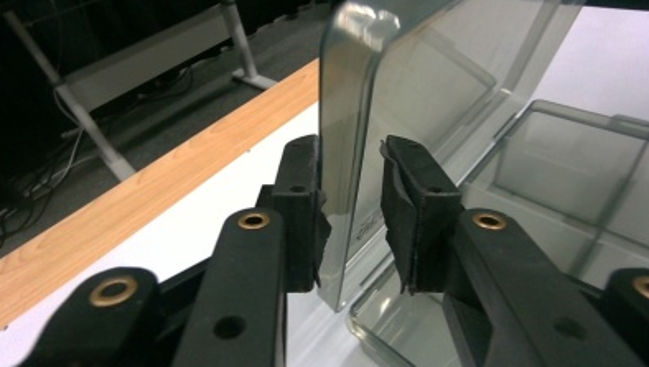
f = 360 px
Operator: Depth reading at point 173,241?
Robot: Measured from the camera, point 173,241 is 0.25 metres away.
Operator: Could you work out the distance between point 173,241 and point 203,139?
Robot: The straight-line distance between point 173,241 and point 203,139 is 0.15 metres.
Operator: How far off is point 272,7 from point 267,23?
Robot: The straight-line distance between point 267,23 and point 272,7 is 0.19 metres.
